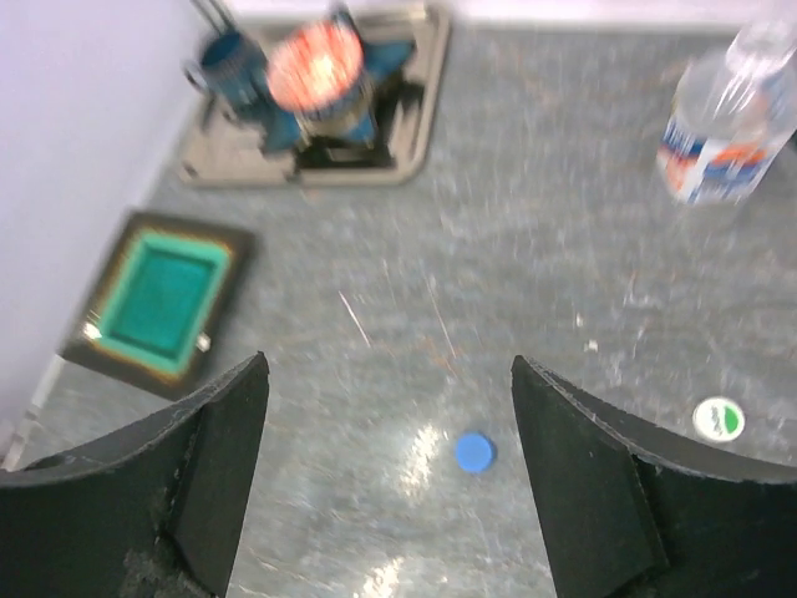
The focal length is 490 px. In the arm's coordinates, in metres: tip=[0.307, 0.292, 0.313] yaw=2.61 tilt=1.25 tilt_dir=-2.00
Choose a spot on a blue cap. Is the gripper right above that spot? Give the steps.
Blue cap: pixel (475, 447)
Going straight down, the gripper lands at: (504, 445)
Gap right in the image: about -0.025 m
Gap up in the image: about -0.002 m
Image right, in the arm's axes = (cos(yaw), sin(yaw)) = (cos(2.61), sin(2.61)) = (-0.862, 0.507)
Image up, in the arm's axes = (-sin(yaw), cos(yaw)) = (-0.507, -0.862)
Move = gap right * image right + gap up * image up = -0.025 * (-0.862, 0.507) + (-0.002) * (-0.507, -0.862) = (0.023, -0.011) m
New position = tip + move = (0.307, 0.292) + (0.023, -0.011) = (0.330, 0.281) m
Length of the move = sqrt(0.023^2 + (-0.011)^2) = 0.025 m
Lined up (within 0.02 m)? 0.025 >= 0.02, so no
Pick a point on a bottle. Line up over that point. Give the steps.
Bottle: pixel (735, 105)
Going straight down, the gripper lands at: (504, 445)
Gap right in the image: about 0.174 m
Gap up in the image: about 0.180 m
Image right, in the arm's axes = (cos(yaw), sin(yaw)) = (cos(2.61), sin(2.61)) = (-0.862, 0.507)
Image up, in the arm's axes = (-sin(yaw), cos(yaw)) = (-0.507, -0.862)
Move = gap right * image right + gap up * image up = 0.174 * (-0.862, 0.507) + 0.180 * (-0.507, -0.862) = (-0.241, -0.067) m
New position = tip + move = (0.307, 0.292) + (-0.241, -0.067) = (0.066, 0.225) m
Length of the move = sqrt((-0.241)^2 + (-0.067)^2) = 0.250 m
Lined up already (within 0.02 m)? 0.250 >= 0.02, so no
